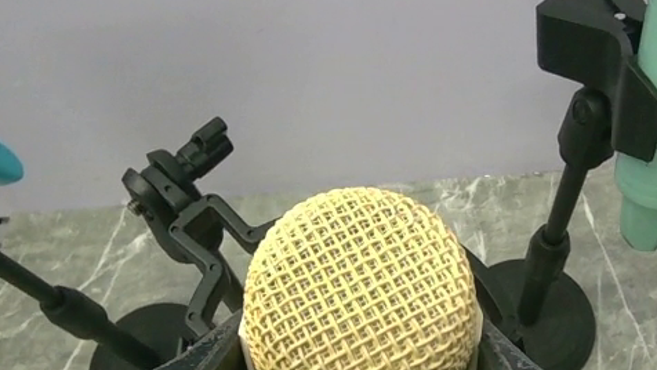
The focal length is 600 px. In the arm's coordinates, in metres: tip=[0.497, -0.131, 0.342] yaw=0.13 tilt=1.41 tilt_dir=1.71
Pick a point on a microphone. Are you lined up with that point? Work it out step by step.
Microphone: at (359, 322)
Going straight down, the gripper lands at: (368, 326)
Error right in the picture ≈ 0.002 m
Error up in the picture ≈ -0.013 m
Picture right, in the arm's axes = (cos(yaw), sin(yaw)) = (cos(0.13), sin(0.13)) = (0.992, 0.130)
Picture up, in the arm's axes = (-sin(yaw), cos(yaw)) = (-0.130, 0.992)
Move = error right × picture right + error up × picture up = 0.002 × (0.992, 0.130) + (-0.013) × (-0.130, 0.992) = (0.004, -0.013) m
Goal = tip + move = (0.497, -0.131) + (0.004, -0.013) = (0.501, -0.144) m
Length of the move = √(0.004² + (-0.013)²) = 0.014 m
Lined up (within 0.02 m)? 0.014 < 0.02, so yes
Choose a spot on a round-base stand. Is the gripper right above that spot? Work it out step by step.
Round-base stand: at (559, 336)
Going straight down, the gripper lands at: (368, 326)
Error right in the picture ≈ 0.118 m
Error up in the picture ≈ 0.119 m
Picture right, in the arm's axes = (cos(yaw), sin(yaw)) = (cos(0.13), sin(0.13)) = (0.992, 0.130)
Picture up, in the arm's axes = (-sin(yaw), cos(yaw)) = (-0.130, 0.992)
Move = error right × picture right + error up × picture up = 0.118 × (0.992, 0.130) + 0.119 × (-0.130, 0.992) = (0.102, 0.133) m
Goal = tip + move = (0.497, -0.131) + (0.102, 0.133) = (0.599, 0.002) m
Length of the move = √(0.102² + 0.133²) = 0.168 m
Lined up (within 0.02 m)? 0.168 ≥ 0.02, so no
